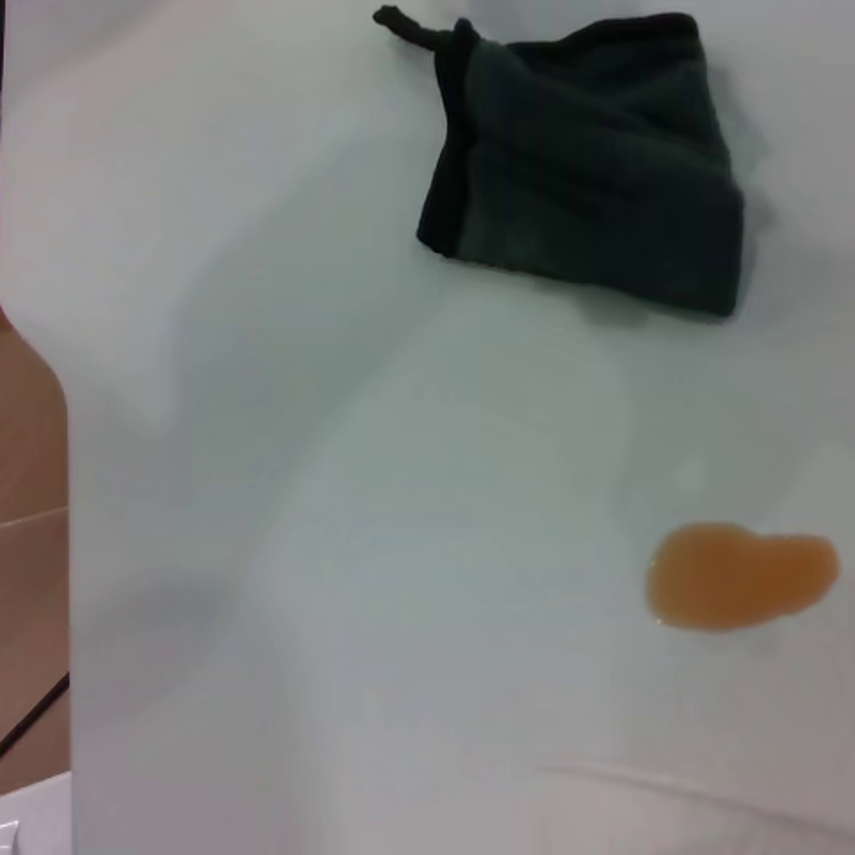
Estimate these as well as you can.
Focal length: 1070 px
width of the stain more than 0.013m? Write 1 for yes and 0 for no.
1

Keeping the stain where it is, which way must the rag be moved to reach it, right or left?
right

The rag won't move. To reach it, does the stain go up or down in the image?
up

